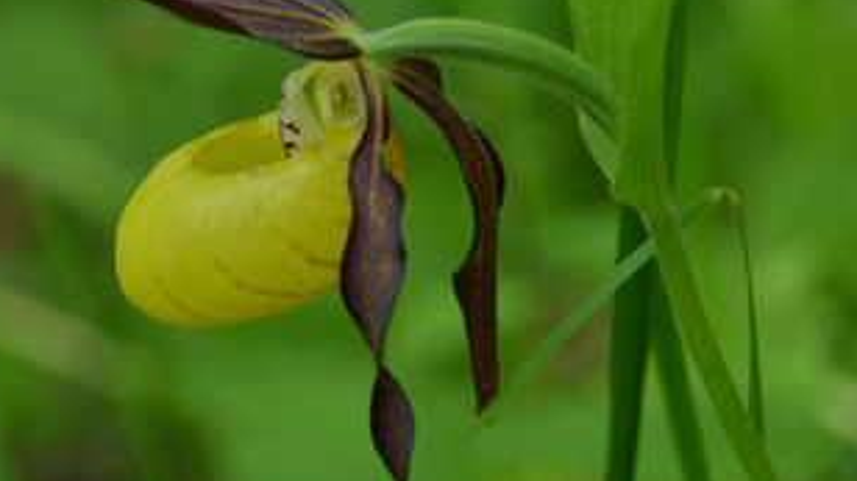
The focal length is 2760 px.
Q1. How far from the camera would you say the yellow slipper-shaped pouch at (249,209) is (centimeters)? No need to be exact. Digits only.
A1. 30

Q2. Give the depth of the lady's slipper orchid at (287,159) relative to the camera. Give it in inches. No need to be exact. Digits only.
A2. 13

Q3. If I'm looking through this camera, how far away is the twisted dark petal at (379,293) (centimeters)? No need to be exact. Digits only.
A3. 30

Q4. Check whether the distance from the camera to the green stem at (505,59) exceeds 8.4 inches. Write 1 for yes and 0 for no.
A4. 1

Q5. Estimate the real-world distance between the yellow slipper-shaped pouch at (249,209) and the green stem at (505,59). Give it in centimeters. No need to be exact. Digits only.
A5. 4

